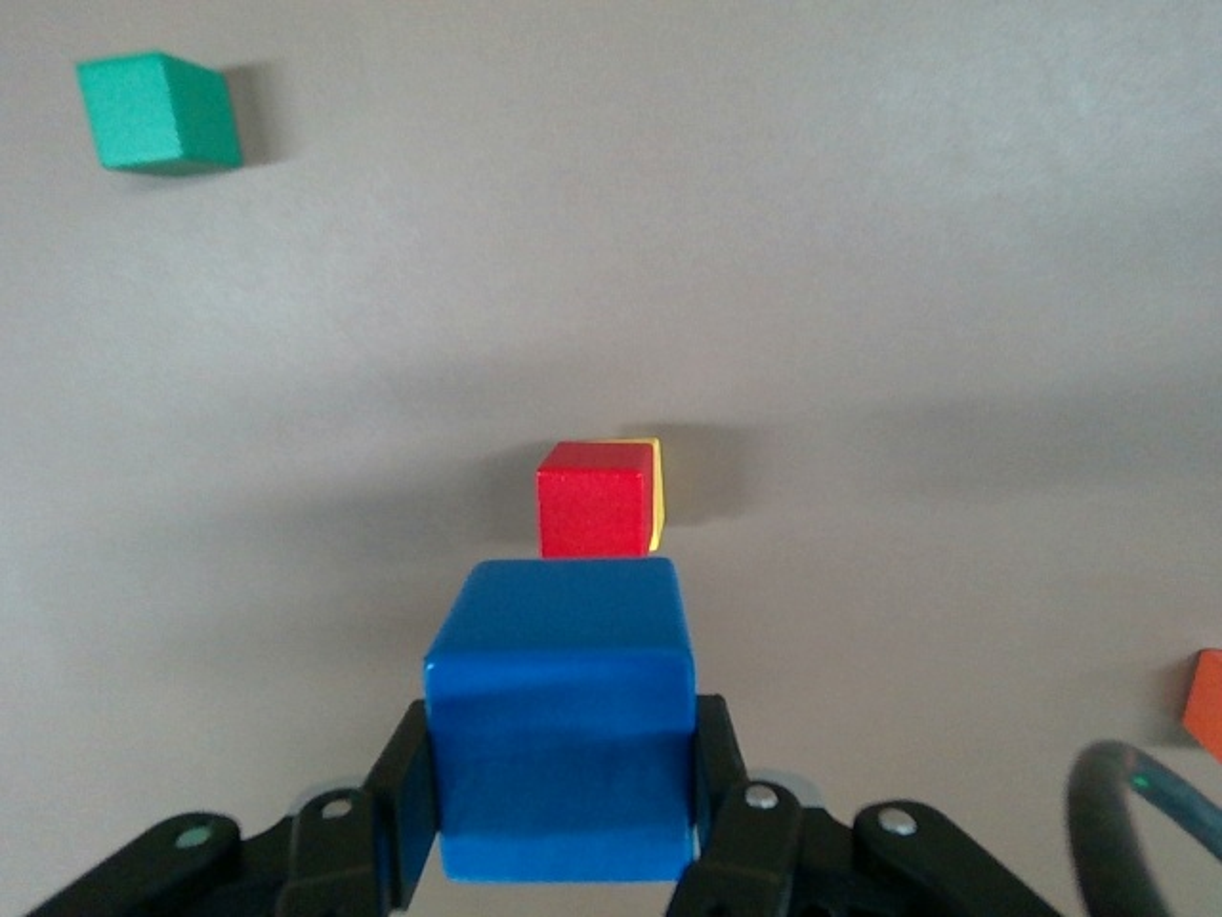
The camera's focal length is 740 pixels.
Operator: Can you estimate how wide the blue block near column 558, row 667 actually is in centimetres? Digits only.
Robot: 4.8
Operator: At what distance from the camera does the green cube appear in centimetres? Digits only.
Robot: 36.6
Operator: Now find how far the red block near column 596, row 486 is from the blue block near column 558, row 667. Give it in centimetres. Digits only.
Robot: 19.4
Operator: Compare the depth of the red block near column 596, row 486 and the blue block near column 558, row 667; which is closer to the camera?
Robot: blue block
